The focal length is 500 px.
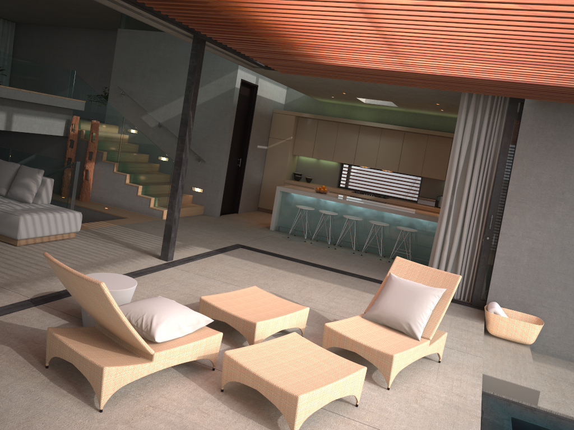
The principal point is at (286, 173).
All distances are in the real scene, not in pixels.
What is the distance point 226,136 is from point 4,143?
4.96 m

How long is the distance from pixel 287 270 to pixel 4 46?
1411 cm

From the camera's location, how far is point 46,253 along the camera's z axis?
3.25m

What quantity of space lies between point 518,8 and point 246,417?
3.03 metres

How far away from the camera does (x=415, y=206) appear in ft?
35.8

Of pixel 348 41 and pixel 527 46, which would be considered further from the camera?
pixel 348 41

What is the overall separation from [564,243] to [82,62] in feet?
46.4

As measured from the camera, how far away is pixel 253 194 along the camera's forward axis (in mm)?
12032

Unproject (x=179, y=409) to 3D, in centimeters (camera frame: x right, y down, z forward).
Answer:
(-69, 151, 317)

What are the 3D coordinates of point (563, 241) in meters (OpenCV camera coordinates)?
(3.43, 0.85, 6.14)

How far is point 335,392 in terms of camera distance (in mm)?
3297

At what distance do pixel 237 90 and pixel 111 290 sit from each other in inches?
276

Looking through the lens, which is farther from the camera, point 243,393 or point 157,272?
point 157,272

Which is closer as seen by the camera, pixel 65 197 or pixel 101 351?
pixel 101 351

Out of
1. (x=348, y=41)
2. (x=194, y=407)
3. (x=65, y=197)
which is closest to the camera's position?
(x=194, y=407)

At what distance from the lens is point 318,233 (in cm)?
927

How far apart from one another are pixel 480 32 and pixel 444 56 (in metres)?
0.95

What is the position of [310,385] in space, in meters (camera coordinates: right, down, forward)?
(0.15, 1.36, 3.18)

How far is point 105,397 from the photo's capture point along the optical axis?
3008 millimetres

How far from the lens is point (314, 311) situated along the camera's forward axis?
550 cm

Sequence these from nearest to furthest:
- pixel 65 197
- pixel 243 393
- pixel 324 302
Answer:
pixel 243 393
pixel 324 302
pixel 65 197

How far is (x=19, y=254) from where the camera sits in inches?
227

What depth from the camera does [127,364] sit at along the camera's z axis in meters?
3.14
